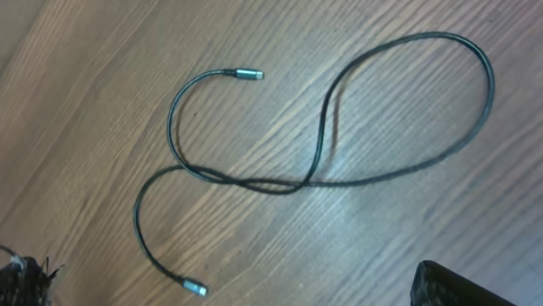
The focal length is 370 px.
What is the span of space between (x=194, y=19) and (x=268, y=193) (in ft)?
0.717

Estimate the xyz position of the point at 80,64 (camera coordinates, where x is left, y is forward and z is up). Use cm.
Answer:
(26.0, 47.7, 12.1)

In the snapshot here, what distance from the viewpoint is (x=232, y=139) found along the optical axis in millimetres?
411

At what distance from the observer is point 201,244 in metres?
0.423

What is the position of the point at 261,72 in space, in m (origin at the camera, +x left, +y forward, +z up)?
(0.011, 0.397, 0.086)

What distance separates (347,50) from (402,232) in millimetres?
182

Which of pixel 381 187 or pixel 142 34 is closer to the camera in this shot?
pixel 381 187

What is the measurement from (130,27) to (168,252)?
285 mm

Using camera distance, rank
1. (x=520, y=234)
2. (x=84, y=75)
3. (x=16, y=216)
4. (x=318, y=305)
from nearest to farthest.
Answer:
(x=520, y=234)
(x=318, y=305)
(x=84, y=75)
(x=16, y=216)

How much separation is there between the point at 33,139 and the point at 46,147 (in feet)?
0.094

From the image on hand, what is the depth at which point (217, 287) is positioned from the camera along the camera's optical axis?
0.417m

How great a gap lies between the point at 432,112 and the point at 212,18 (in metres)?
0.252

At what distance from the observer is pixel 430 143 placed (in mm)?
352

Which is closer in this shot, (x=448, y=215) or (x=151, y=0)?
(x=448, y=215)

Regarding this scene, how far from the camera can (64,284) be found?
1.599 ft

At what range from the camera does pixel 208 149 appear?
42.0cm

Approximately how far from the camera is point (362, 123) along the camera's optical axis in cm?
37.0

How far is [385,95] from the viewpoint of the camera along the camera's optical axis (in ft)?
1.191

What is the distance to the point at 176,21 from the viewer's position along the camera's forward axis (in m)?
0.431

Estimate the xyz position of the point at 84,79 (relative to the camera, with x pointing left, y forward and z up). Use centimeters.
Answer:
(25.2, 47.5, 10.0)

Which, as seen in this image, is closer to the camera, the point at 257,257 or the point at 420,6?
the point at 420,6

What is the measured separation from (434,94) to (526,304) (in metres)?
0.192

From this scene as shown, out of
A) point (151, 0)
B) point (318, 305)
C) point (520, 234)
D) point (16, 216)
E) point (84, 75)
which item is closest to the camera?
point (520, 234)
